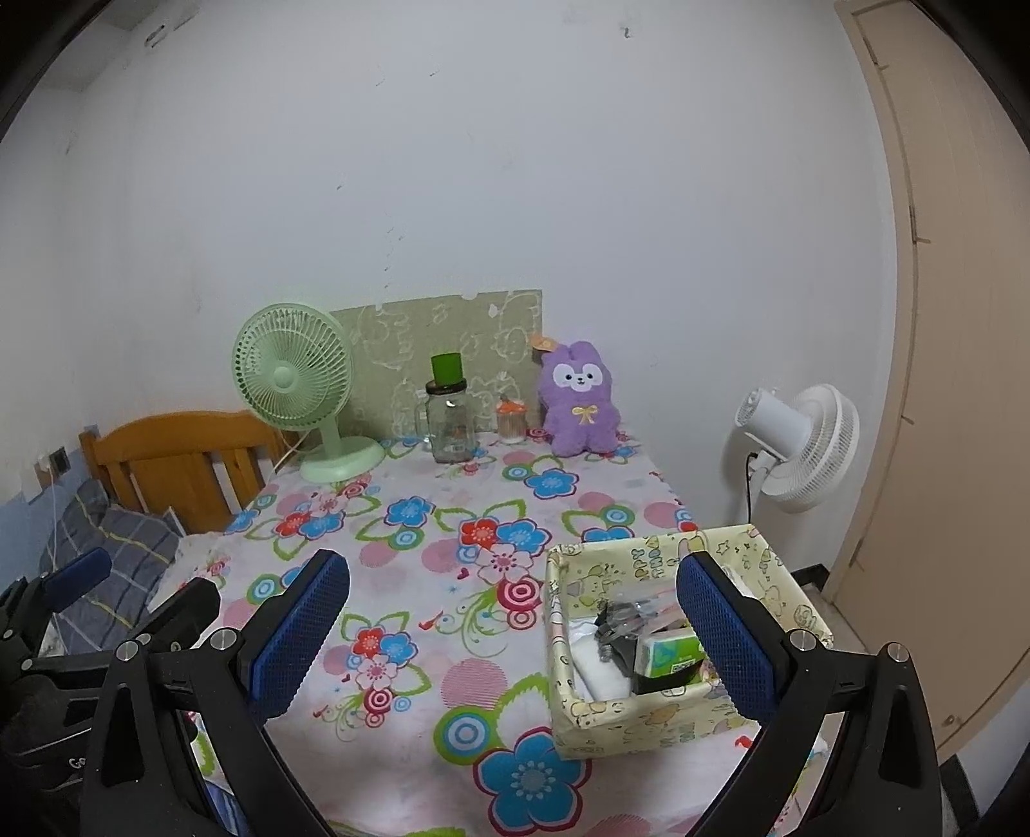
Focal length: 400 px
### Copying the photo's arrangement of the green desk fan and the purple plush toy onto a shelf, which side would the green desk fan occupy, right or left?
Left

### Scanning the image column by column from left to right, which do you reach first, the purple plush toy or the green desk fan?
The green desk fan

